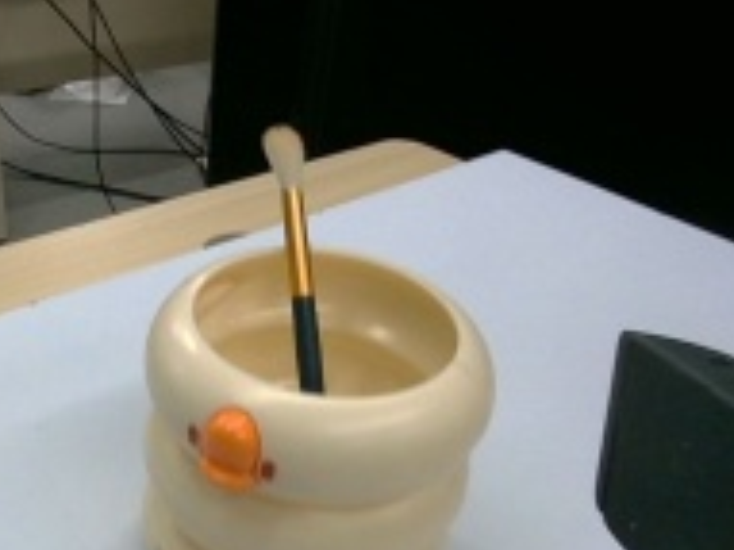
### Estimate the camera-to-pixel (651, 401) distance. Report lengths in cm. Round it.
8

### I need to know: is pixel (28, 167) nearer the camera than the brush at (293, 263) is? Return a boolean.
false

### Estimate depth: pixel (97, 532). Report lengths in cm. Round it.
28

